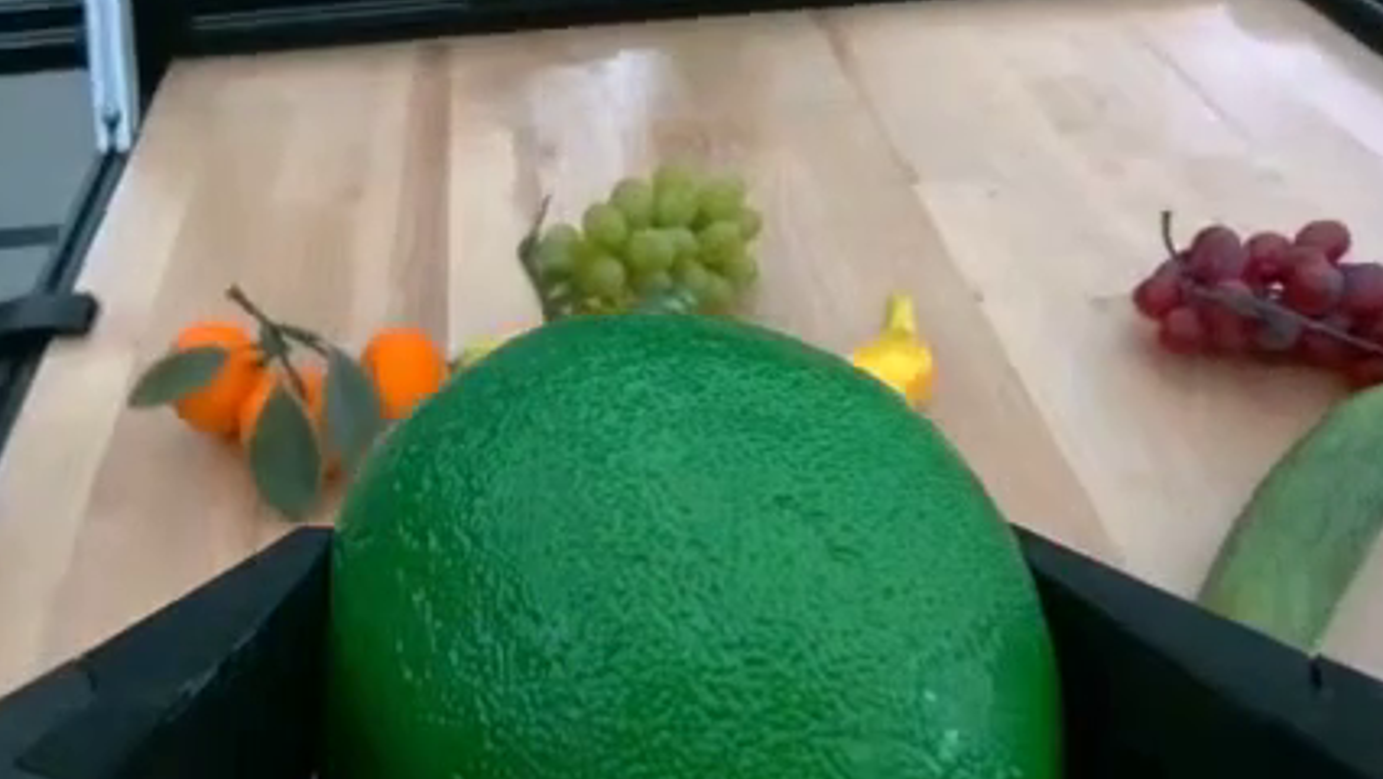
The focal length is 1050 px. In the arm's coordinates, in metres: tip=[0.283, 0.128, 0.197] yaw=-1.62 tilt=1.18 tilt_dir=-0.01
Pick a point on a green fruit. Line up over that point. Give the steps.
Green fruit: at (696, 709)
Where the gripper would land: (648, 562)
Gap right in the image ≈ 0.002 m
Gap up in the image ≈ -0.032 m
Image right, in the arm's axes = (cos(yaw), sin(yaw)) = (cos(-1.62), sin(-1.62)) = (-0.049, -0.999)
Image up, in the arm's axes = (-sin(yaw), cos(yaw)) = (0.999, -0.049)
Move = gap right × image right + gap up × image up = 0.002 × (-0.049, -0.999) + (-0.032) × (0.999, -0.049) = (-0.032, 0.000) m
Goal = tip + move = (0.283, 0.128) + (-0.032, 0.000) = (0.251, 0.128) m
Length of the move = √((-0.032)² + 0.000²) = 0.032 m
Lined up before moving (within 0.02 m)? 0.032 ≥ 0.02, so no
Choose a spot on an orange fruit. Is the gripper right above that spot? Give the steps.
Orange fruit: at (212, 400)
Where the gripper would land: (648, 562)
Gap right in the image ≈ -0.155 m
Gap up in the image ≈ 0.218 m
Image right, in the arm's axes = (cos(yaw), sin(yaw)) = (cos(-1.62), sin(-1.62)) = (-0.049, -0.999)
Image up, in the arm's axes = (-sin(yaw), cos(yaw)) = (0.999, -0.049)
Move = gap right × image right + gap up × image up = -0.155 × (-0.049, -0.999) + 0.218 × (0.999, -0.049) = (0.225, 0.144) m
Goal = tip + move = (0.283, 0.128) + (0.225, 0.144) = (0.508, 0.272) m
Length of the move = √(0.225² + 0.144²) = 0.267 m
Lined up (within 0.02 m)? 0.267 ≥ 0.02, so no
